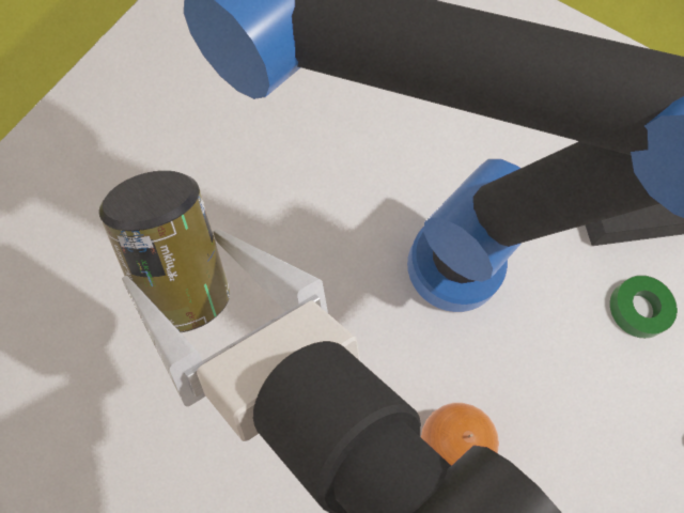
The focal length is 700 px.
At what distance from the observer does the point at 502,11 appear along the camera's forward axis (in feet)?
3.07

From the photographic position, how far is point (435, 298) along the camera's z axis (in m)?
0.75

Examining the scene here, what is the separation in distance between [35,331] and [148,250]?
0.30m

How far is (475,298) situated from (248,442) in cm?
27.7

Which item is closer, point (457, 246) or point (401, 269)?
point (457, 246)

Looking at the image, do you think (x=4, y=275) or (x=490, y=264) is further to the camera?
(x=4, y=275)

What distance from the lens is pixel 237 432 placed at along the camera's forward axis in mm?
407

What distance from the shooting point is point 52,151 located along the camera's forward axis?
0.80m

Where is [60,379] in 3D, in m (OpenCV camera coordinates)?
(-0.284, 0.124, 0.702)

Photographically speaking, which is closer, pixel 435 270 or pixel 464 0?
pixel 435 270

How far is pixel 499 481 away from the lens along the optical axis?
0.31 m

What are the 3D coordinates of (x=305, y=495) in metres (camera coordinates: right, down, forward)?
(-0.036, 0.234, 0.682)

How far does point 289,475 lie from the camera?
2.257ft

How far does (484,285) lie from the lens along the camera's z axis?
0.74 m

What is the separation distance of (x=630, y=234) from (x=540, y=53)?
457 mm

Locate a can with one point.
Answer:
(167, 246)

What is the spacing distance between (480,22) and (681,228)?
50.9cm

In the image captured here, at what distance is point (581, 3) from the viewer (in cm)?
199.0
